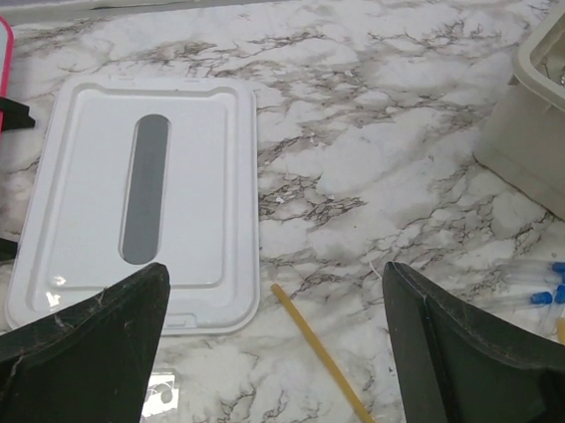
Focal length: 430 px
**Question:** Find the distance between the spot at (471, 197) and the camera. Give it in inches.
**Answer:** 18.5

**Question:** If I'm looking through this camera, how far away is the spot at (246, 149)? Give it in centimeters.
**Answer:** 45.8

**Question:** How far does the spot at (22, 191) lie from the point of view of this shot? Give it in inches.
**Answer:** 17.0

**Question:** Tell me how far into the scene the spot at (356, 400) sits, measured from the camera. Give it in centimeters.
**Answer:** 36.2

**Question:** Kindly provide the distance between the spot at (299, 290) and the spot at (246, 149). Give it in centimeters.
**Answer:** 15.8

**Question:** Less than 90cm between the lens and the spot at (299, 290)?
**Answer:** Yes

